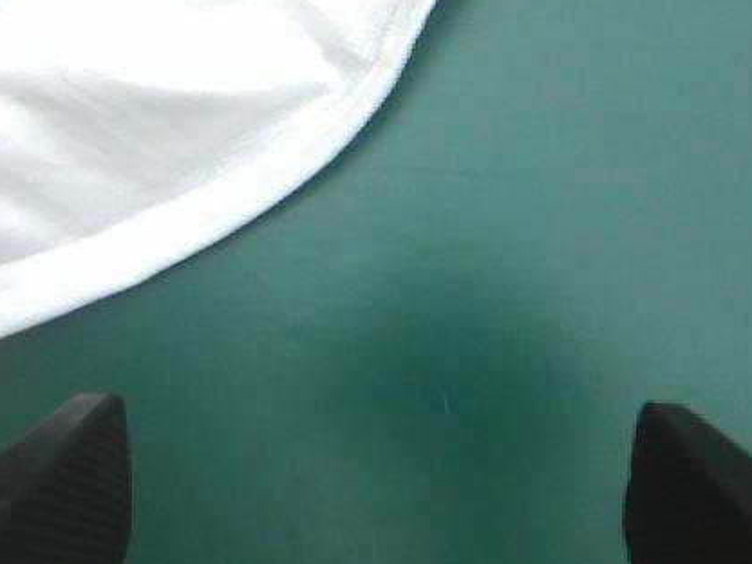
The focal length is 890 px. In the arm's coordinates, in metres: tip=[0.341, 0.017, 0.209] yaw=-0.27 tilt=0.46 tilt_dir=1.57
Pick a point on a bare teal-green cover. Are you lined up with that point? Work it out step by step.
Bare teal-green cover: at (664, 107)
Spot straight below the gripper: (433, 381)
Offset right in the picture ≈ 0.064 m
Offset up in the picture ≈ 0.078 m
Picture right, in the arm's axes = (cos(yaw), sin(yaw)) = (cos(-0.27), sin(-0.27)) = (0.964, -0.267)
Picture up, in the arm's axes = (-sin(yaw), cos(yaw)) = (0.267, 0.964)
Move = offset right × picture right + offset up × picture up = 0.064 × (0.964, -0.267) + 0.078 × (0.267, 0.964) = (0.083, 0.058) m
Goal = tip + move = (0.341, 0.017) + (0.083, 0.058) = (0.424, 0.075) m
Length of the move = √(0.083² + 0.058²) = 0.101 m
Lined up (within 0.02 m)? 0.101 ≥ 0.02, so no
